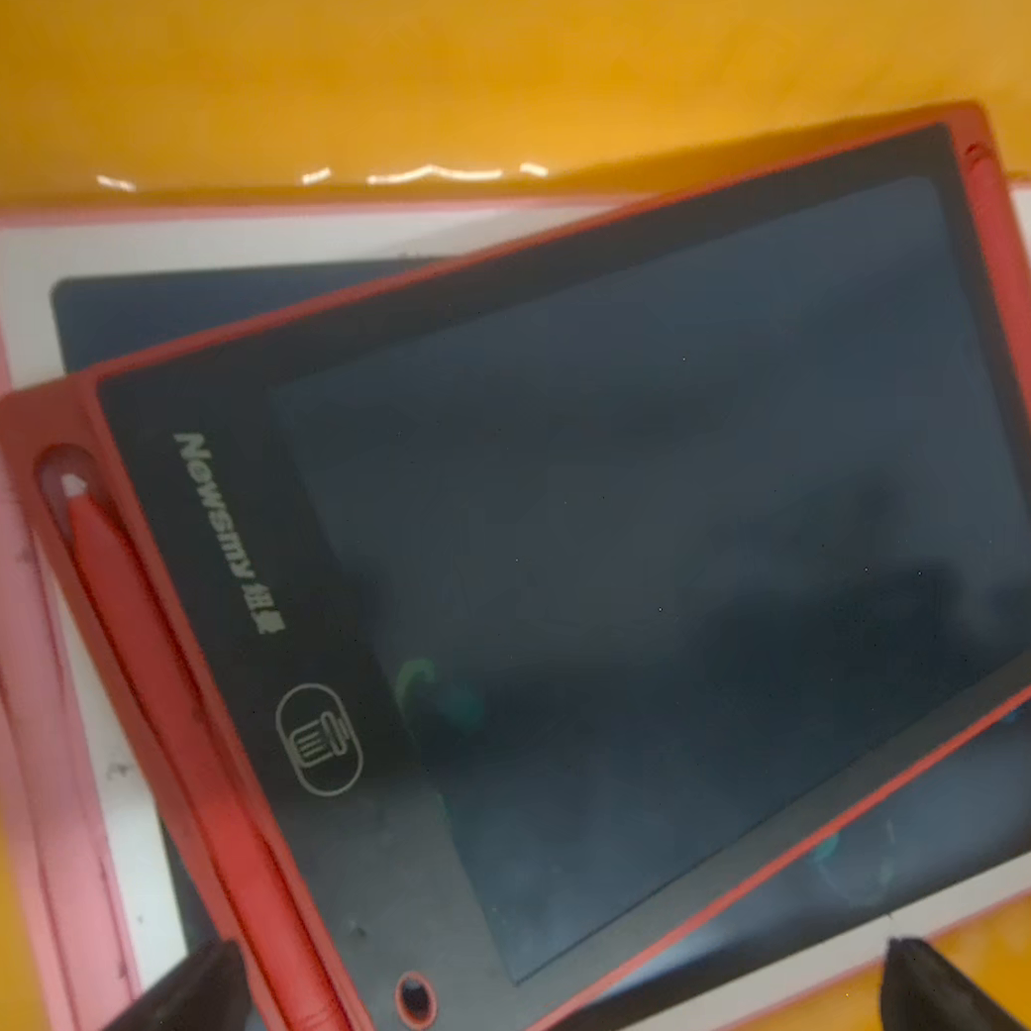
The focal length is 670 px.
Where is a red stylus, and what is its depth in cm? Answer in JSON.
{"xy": [120, 593], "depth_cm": 11.7}
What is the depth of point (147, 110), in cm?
11.7
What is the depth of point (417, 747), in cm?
13.0
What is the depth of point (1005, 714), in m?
0.178
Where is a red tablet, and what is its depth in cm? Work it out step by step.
Position in the image: (556, 557)
Edges: (486, 253), (694, 925)
Apparent size = sqrt((694 - 486)**2 + (925 - 253)**2) = 703 px
Actual size ~ 14.1 cm
Depth = focal length * actual size / apparent size = 670 * 14.1 / 703 = 13.4 cm
